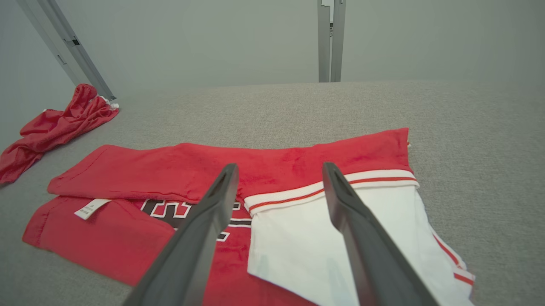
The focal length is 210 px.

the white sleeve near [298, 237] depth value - 16.8cm
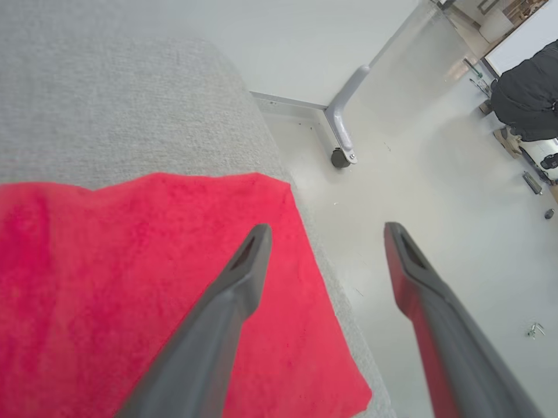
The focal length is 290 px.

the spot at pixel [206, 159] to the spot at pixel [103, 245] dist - 10.0cm
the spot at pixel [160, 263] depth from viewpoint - 14.0cm
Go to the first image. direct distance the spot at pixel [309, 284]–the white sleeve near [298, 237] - 3.5cm
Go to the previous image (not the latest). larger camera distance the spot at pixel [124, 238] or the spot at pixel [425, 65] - the spot at pixel [425, 65]
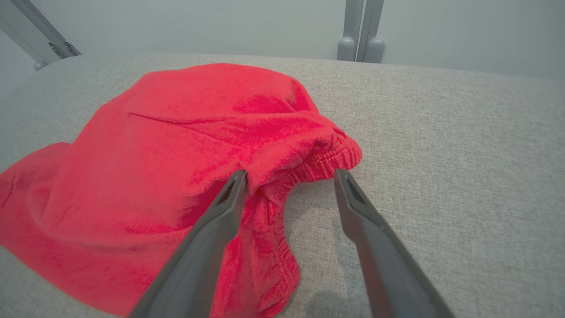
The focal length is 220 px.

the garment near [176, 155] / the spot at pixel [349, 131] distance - 14.5cm
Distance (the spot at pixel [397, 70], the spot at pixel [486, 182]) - 14.9cm
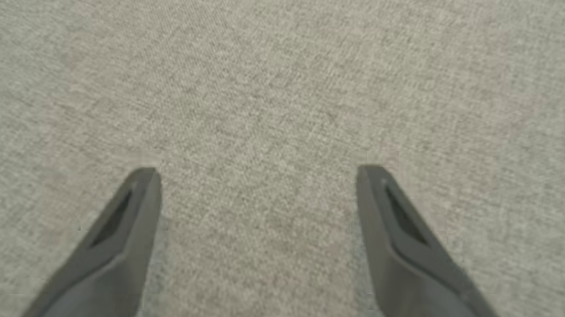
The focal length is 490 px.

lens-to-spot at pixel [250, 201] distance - 11.9cm
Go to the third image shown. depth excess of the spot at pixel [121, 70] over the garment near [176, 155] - 17.5cm
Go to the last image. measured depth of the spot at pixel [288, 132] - 13.2cm
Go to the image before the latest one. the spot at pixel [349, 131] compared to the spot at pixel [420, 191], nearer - the spot at pixel [420, 191]
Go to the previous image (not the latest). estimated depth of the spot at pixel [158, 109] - 14.9cm
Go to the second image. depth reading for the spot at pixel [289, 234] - 19.5cm
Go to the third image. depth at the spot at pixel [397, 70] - 24.8cm
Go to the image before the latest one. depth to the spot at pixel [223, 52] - 62.3cm
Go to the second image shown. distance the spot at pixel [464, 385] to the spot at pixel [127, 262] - 12.9cm
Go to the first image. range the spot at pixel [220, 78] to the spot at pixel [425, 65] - 69.5cm
